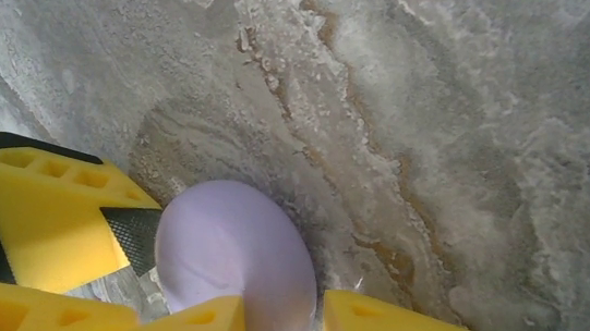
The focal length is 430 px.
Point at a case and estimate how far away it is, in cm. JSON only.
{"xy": [228, 259], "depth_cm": 9.6}
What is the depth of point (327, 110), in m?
0.094
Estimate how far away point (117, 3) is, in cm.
14.1
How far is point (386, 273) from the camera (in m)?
0.092
